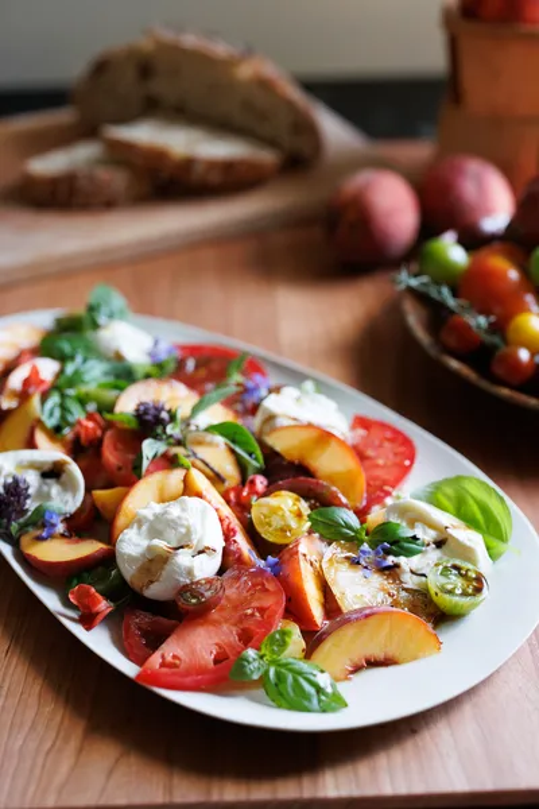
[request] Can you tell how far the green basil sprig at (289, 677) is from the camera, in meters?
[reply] Roughly 0.720 m.
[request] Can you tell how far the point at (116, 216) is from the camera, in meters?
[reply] Roughly 1.251 m.
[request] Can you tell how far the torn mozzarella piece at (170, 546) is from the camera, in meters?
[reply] Roughly 0.767 m.
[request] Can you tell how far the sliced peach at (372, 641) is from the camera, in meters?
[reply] Roughly 0.741 m.
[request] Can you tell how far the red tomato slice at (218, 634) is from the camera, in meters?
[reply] Roughly 0.744 m.
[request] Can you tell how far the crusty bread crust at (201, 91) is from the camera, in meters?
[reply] Roughly 1.355 m.
